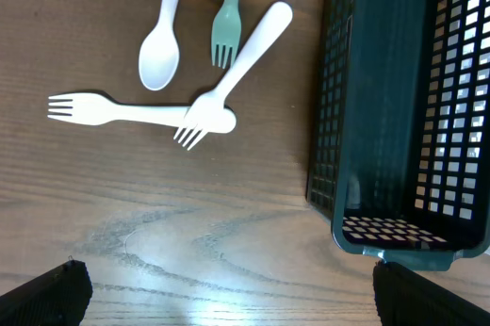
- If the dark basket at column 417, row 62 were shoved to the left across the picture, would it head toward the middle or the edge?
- the middle
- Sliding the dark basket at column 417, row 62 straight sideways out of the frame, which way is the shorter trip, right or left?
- right
